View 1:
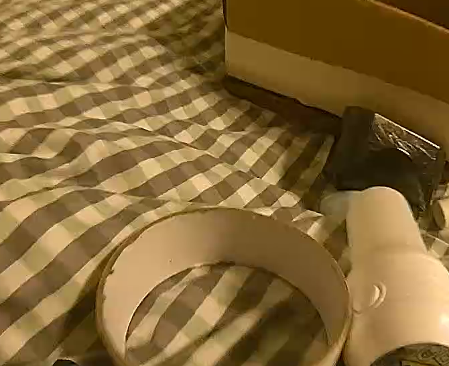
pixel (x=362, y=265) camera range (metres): 0.13
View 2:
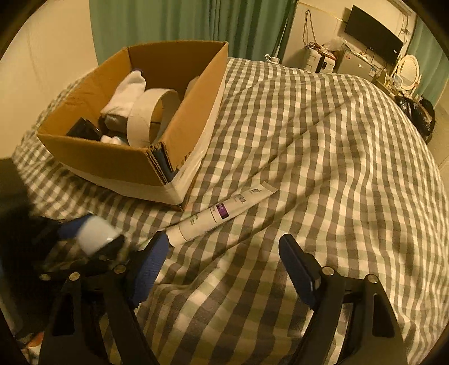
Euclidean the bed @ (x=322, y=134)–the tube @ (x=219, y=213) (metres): 0.15
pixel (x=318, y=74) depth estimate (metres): 0.25
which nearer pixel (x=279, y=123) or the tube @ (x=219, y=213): tube @ (x=219, y=213)
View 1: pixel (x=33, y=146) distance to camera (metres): 0.18
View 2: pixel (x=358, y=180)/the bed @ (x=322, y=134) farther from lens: bed @ (x=322, y=134)
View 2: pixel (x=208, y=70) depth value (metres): 0.13
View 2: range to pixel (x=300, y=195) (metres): 0.16
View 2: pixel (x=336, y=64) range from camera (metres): 1.09
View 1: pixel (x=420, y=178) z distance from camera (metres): 0.23
